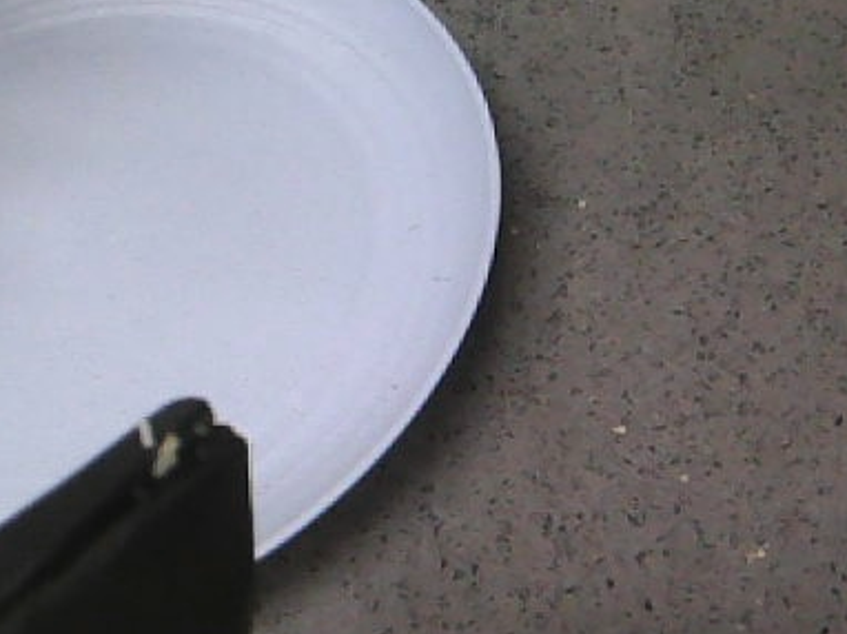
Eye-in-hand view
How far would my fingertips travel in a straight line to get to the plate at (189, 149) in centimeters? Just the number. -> 24.7
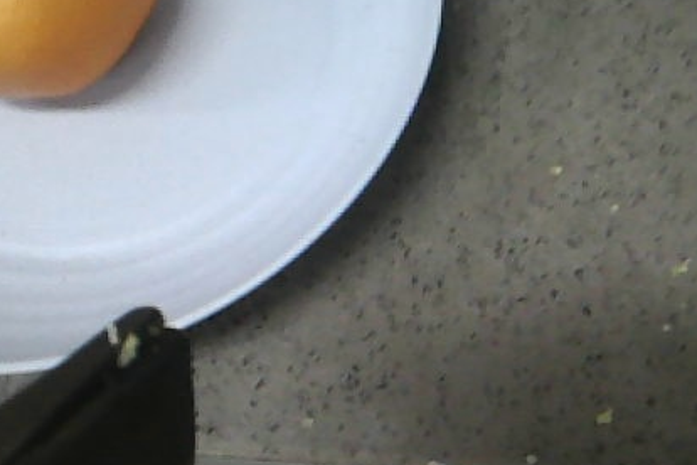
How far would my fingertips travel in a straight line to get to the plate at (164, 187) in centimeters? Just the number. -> 16.3
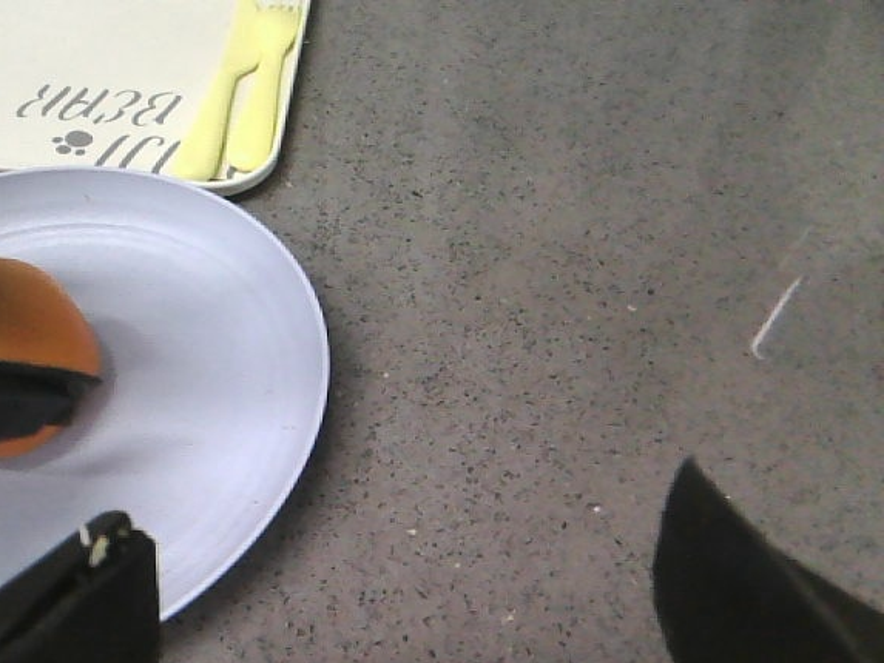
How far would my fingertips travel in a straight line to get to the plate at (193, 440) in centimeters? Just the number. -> 20.2
